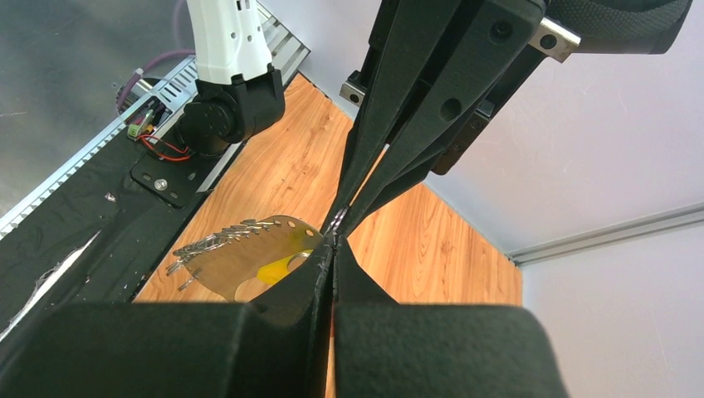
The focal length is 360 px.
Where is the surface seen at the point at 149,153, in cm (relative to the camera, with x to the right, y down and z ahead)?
(-23.2, -5.0, 41.5)

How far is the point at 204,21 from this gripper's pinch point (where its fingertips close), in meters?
0.28

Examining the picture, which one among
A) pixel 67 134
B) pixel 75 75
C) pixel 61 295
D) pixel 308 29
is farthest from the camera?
pixel 308 29

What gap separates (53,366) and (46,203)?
0.41m

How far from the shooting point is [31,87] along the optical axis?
0.37 metres

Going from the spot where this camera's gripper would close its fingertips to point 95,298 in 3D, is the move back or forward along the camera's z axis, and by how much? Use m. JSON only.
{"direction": "forward", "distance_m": 0.192}

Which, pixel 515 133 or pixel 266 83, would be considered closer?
pixel 266 83

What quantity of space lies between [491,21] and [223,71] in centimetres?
27.8

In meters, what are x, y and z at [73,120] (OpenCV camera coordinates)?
(-0.298, -0.083, 0.382)

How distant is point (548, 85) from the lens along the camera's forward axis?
1.955 ft

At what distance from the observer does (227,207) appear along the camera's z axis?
0.46 metres

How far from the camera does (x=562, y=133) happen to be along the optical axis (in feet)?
2.13

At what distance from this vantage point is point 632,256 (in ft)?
2.40

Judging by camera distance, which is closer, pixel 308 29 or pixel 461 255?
pixel 308 29

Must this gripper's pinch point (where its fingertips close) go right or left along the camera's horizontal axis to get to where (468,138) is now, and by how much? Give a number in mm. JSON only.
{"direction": "right", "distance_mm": 67}

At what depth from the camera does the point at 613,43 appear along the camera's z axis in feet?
0.50

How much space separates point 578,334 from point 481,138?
44.5 cm

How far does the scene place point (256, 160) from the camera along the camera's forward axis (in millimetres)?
515

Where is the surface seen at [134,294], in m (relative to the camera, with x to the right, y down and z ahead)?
(-0.219, 0.100, 0.363)

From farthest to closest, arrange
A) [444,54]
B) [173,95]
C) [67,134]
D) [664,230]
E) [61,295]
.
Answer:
[664,230] → [173,95] → [67,134] → [61,295] → [444,54]

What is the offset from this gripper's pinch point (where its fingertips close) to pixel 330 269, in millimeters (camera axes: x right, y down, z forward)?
(1, 2, -42)

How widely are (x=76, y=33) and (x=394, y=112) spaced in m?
0.46

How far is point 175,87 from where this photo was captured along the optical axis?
47.4 centimetres

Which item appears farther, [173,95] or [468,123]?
[173,95]

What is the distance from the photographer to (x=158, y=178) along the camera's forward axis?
41.2 cm

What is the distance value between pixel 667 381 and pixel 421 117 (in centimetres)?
73.6

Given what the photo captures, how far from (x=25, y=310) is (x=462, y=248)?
2.262 ft
